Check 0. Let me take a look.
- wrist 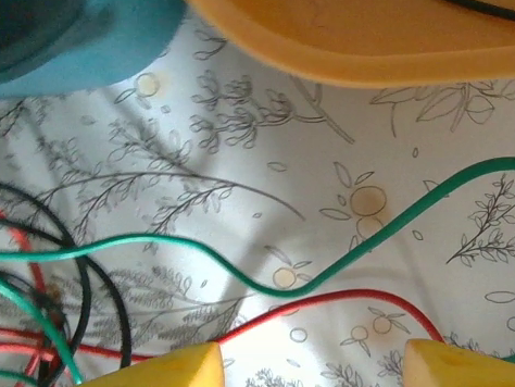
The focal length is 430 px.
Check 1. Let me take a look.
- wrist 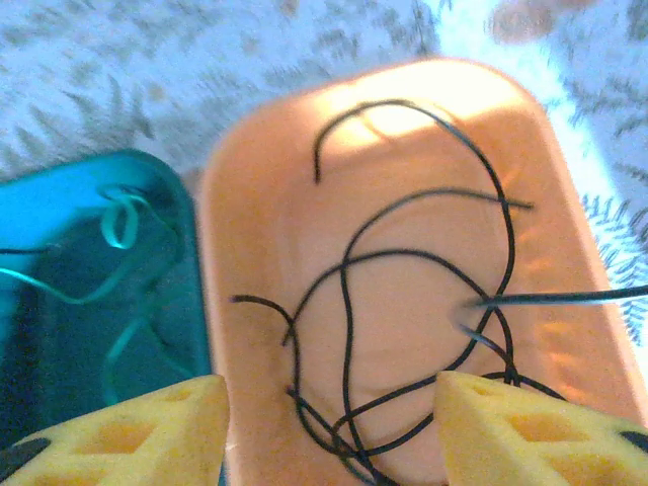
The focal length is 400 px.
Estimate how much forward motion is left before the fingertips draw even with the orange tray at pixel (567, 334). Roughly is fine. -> About 7 cm
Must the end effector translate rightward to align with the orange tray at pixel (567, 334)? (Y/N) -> Y
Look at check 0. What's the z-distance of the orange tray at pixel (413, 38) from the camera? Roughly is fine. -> About 14 cm
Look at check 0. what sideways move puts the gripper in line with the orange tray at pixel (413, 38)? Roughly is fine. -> Right: 3 cm
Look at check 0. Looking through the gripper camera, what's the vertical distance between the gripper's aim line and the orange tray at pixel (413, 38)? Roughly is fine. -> Up: 6 cm
